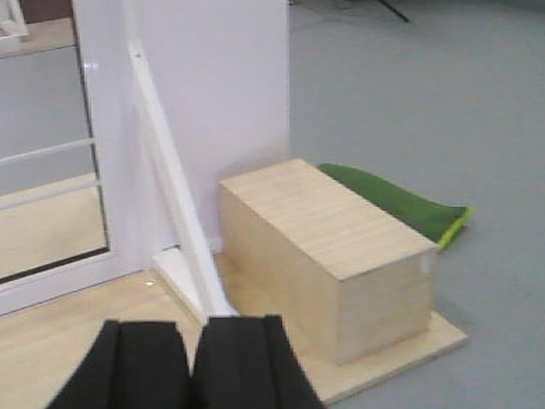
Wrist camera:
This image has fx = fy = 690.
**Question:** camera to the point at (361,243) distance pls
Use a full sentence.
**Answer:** The depth of the point at (361,243) is 1.43 meters.

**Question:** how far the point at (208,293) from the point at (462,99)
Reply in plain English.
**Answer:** Straight-line distance, the point at (208,293) to the point at (462,99): 1.63 meters.

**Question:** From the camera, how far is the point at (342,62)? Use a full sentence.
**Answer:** The point at (342,62) has a depth from the camera of 3.13 meters.

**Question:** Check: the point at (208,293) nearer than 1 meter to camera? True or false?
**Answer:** False.

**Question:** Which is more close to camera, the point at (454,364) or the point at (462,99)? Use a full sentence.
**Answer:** Checking the point at (454,364) against the point at (462,99), the one with less depth is the point at (454,364).

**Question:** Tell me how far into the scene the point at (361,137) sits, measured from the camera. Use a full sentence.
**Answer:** The depth of the point at (361,137) is 2.43 meters.

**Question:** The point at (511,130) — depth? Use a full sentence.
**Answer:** The point at (511,130) appears at a camera distance of 2.45 meters.

